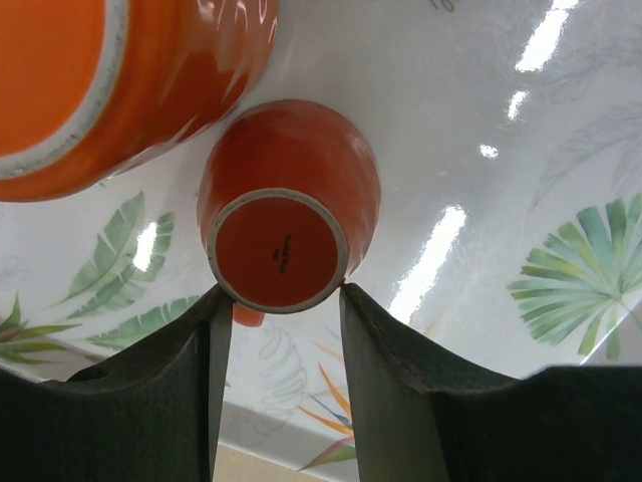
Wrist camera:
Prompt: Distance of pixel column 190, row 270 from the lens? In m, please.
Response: Its depth is about 0.183 m.

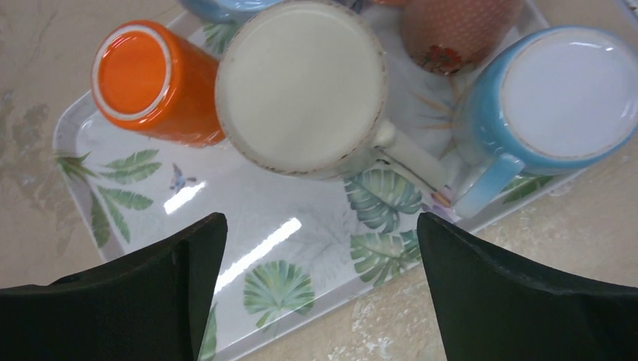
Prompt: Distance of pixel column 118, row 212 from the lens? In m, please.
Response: Its depth is about 0.341 m.

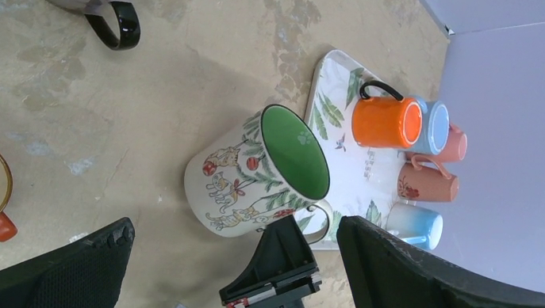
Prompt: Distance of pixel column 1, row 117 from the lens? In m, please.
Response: Its depth is about 0.252 m.

